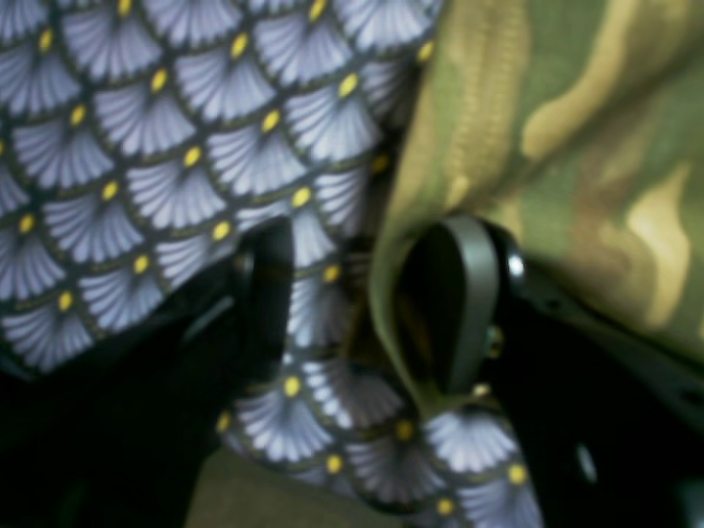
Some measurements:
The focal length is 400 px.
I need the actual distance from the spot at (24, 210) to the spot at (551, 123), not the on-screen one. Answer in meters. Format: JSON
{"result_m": 0.167}
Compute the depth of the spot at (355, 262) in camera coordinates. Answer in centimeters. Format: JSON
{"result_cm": 12.8}
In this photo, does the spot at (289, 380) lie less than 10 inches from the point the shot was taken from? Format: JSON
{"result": true}
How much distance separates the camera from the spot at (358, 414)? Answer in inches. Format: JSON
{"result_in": 5.0}
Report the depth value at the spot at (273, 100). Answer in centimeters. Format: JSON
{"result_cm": 12.9}
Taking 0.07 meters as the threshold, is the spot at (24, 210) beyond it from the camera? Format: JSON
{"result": true}
